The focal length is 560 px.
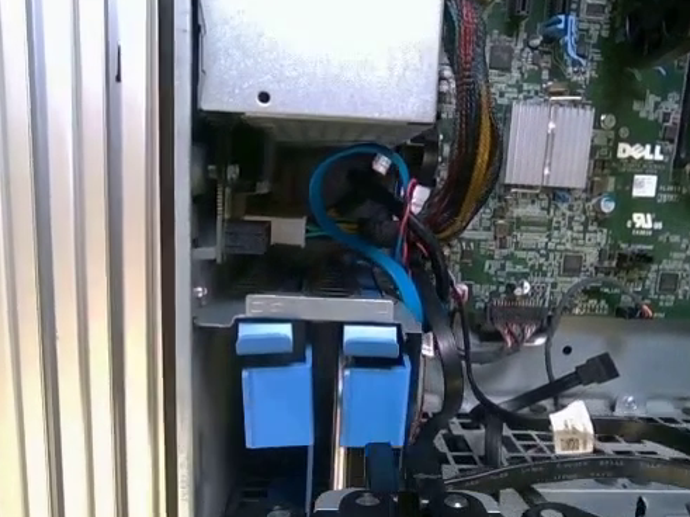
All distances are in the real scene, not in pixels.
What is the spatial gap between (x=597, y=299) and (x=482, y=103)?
154 millimetres

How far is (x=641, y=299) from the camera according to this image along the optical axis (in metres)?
0.309

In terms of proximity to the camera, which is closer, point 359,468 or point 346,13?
point 346,13

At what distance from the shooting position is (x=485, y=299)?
30.6 centimetres

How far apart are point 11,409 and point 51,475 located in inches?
1.83

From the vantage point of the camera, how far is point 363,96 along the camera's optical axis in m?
0.148

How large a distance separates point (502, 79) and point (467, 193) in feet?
0.313

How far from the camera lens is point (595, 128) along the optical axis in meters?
0.295

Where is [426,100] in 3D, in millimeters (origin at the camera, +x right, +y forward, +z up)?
(22, 149, 42)

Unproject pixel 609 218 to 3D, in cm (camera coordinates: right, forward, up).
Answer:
(14.5, 30.2, 2.2)

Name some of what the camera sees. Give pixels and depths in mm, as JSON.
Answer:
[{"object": "blue-framed silver disk", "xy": [375, 401], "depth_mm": 169}, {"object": "like blue carrier", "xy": [277, 398], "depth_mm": 168}]

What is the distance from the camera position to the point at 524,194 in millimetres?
298

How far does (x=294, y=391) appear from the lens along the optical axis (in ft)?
0.551

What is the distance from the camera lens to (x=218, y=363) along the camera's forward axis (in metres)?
0.197

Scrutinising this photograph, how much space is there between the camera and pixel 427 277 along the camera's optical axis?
0.745 ft

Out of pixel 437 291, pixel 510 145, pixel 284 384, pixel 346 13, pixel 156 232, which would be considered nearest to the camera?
pixel 346 13

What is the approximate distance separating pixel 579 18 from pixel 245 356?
245 millimetres

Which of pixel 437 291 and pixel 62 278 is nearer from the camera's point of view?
pixel 437 291
